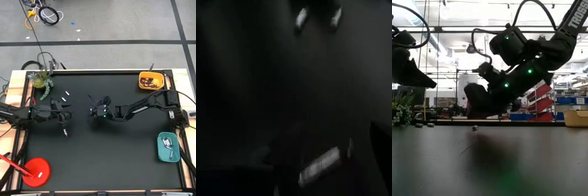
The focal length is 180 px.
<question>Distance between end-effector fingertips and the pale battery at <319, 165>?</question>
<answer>3.2 cm</answer>
